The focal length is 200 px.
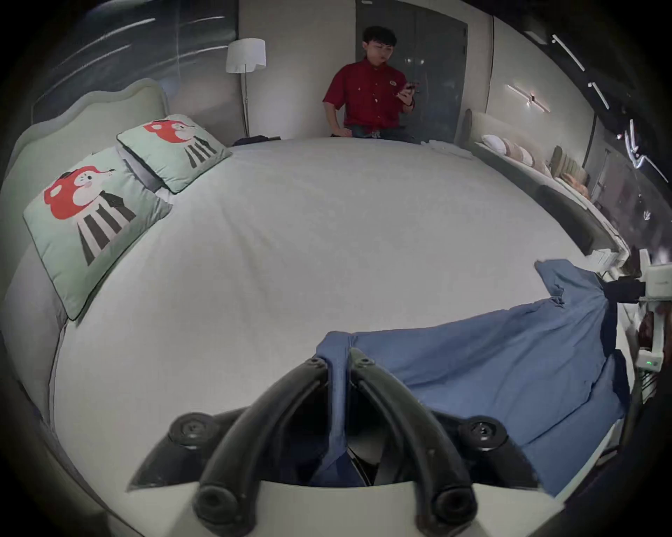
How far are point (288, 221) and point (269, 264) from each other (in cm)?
11.3

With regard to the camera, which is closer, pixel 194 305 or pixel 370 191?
pixel 194 305

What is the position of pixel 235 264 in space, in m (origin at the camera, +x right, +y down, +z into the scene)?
(-0.156, -0.008, 0.284)

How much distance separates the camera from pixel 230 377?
6.82 inches

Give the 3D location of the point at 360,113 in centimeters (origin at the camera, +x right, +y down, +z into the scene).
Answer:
(15.6, -99.8, 102.2)

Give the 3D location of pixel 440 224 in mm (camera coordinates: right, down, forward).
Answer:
(212, -91, 363)

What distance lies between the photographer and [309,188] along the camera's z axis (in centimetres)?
45.7

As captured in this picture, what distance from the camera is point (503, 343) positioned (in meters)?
0.16

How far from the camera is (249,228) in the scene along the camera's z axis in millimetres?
346

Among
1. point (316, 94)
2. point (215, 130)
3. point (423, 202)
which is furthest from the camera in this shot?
point (316, 94)

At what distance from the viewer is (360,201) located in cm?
41.3

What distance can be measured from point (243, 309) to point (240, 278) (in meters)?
0.06

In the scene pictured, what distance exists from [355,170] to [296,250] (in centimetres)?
39.2

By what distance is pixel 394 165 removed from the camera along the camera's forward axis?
60.7cm

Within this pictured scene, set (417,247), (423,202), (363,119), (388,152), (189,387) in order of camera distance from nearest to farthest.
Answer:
(189,387) < (417,247) < (423,202) < (388,152) < (363,119)

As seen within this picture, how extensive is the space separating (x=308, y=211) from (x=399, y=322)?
0.27 metres

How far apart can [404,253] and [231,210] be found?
0.37 m

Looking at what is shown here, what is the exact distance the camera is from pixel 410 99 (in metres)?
0.86

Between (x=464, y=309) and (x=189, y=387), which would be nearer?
(x=189, y=387)

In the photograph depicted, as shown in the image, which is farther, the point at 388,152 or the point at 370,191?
the point at 388,152

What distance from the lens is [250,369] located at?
182 millimetres

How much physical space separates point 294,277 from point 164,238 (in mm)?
344

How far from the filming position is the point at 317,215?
373mm
